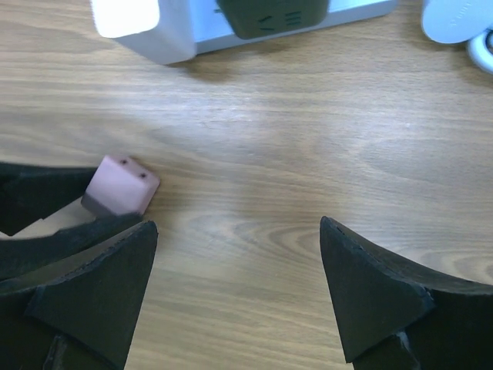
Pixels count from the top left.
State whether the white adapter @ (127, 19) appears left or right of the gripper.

Left

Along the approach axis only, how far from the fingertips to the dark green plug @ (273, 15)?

~0.087m

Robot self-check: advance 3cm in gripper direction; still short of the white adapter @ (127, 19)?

Yes

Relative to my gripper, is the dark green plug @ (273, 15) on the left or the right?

Right

